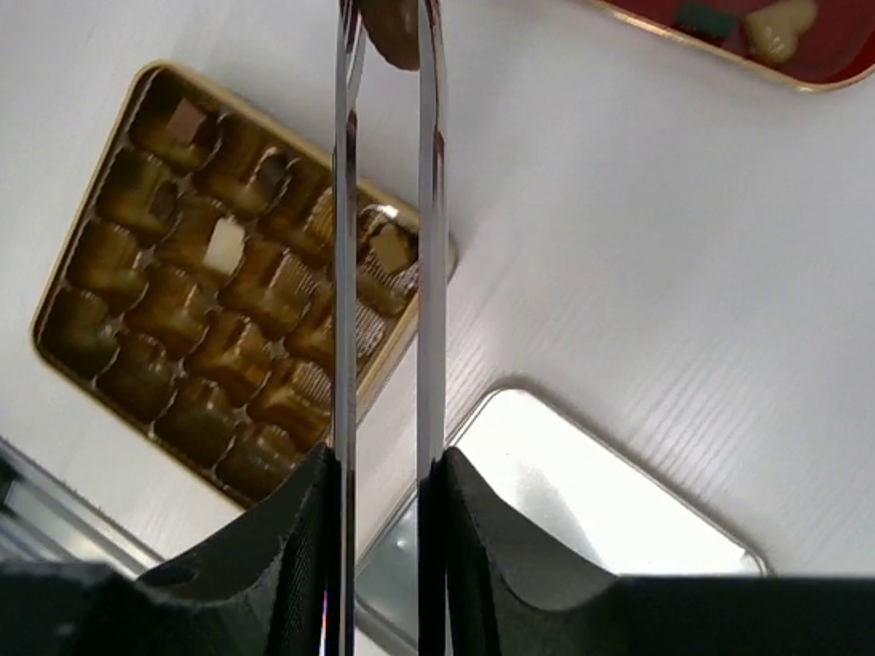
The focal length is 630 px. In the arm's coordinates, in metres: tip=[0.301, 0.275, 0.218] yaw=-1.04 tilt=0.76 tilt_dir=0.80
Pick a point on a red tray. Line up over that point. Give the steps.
Red tray: at (853, 39)
Spot straight below the gripper: (486, 361)
Offset right in the picture: about 0.160 m
Offset up in the picture: about 0.150 m
Picture right, in the arm's axes = (cos(yaw), sin(yaw)) = (cos(-1.04), sin(-1.04)) = (0.506, -0.862)
Picture up, in the arm's axes = (-sin(yaw), cos(yaw)) = (0.862, 0.506)
Move = offset right * picture right + offset up * picture up = 0.160 * (0.506, -0.862) + 0.150 * (0.862, 0.506) = (0.210, -0.062) m
New position = tip + move = (0.301, 0.275) + (0.210, -0.062) = (0.511, 0.213) m
Distance to move = sqrt(0.210^2 + (-0.062)^2) = 0.219 m
Lined up to begin with (within 0.02 m)? 0.219 >= 0.02, so no
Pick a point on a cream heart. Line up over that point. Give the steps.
Cream heart: at (775, 27)
Spot straight below the gripper: (486, 361)
Offset right in the picture: about 0.126 m
Offset up in the picture: about 0.156 m
Picture right, in the arm's axes = (cos(yaw), sin(yaw)) = (cos(-1.04), sin(-1.04)) = (0.506, -0.862)
Picture up, in the arm's axes = (-sin(yaw), cos(yaw)) = (0.862, 0.506)
Move = offset right * picture right + offset up * picture up = 0.126 * (0.506, -0.862) + 0.156 * (0.862, 0.506) = (0.198, -0.030) m
New position = tip + move = (0.301, 0.275) + (0.198, -0.030) = (0.499, 0.245) m
Distance to move = sqrt(0.198^2 + (-0.030)^2) = 0.200 m
Lined up to begin with (within 0.02 m)? 0.200 >= 0.02, so no
